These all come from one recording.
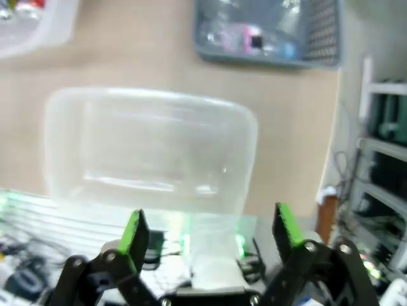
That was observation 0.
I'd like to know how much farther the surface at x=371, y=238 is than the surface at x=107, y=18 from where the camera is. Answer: 739 mm
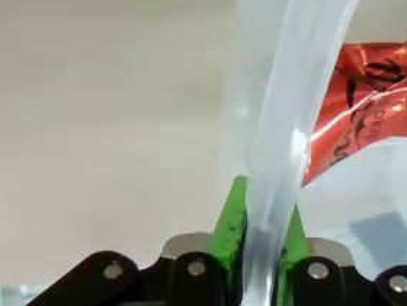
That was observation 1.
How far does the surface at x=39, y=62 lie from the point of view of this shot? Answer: 340 mm
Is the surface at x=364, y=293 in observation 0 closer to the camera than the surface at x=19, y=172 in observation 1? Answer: Yes
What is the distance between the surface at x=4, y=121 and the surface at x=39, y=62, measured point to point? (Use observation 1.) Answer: 55 mm
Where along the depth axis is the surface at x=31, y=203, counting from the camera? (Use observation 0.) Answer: 582 mm
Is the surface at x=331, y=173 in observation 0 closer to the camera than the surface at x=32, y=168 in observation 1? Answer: No
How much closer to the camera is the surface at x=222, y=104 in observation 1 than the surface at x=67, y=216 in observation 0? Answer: 205 mm
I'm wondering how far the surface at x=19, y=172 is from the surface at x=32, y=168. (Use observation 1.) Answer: 11 mm
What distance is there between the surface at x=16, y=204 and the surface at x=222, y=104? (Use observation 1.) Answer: 185 mm
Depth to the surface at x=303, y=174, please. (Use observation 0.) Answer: 451 mm
